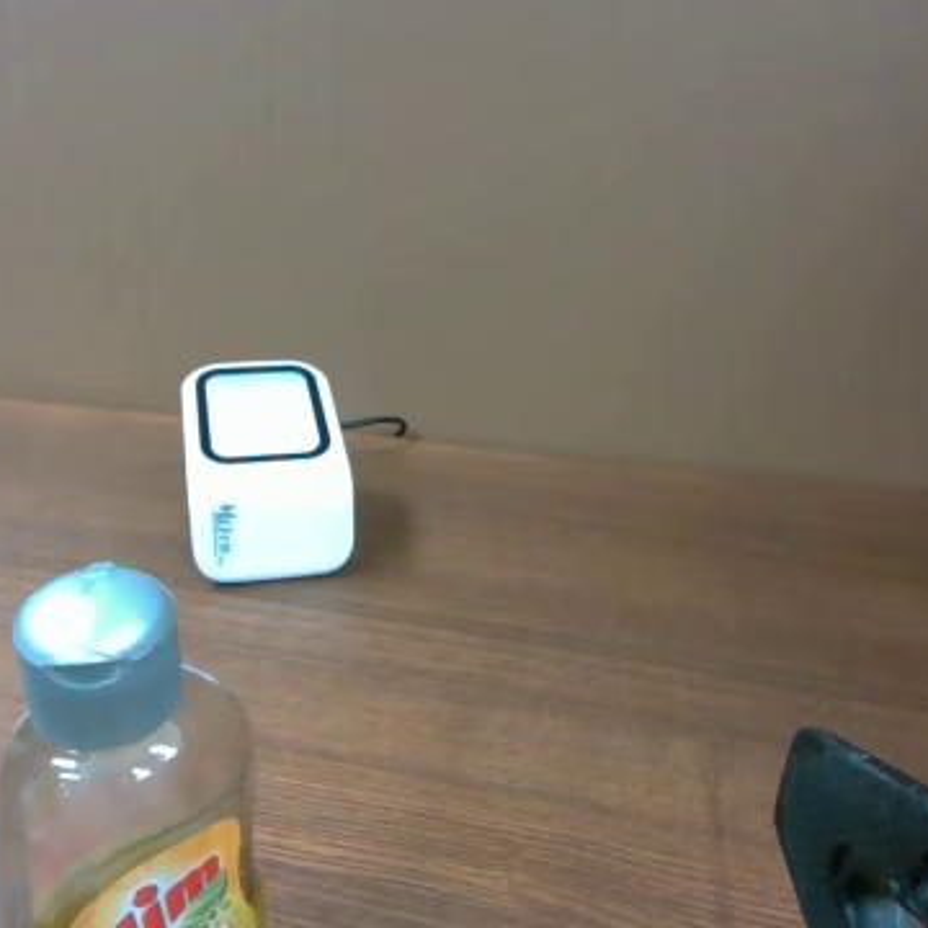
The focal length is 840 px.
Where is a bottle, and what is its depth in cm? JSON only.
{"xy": [122, 784], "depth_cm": 16.9}
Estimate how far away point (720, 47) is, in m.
0.506
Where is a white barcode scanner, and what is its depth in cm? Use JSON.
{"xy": [266, 462], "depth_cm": 46.4}
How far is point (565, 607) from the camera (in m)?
0.455
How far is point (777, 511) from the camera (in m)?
0.562
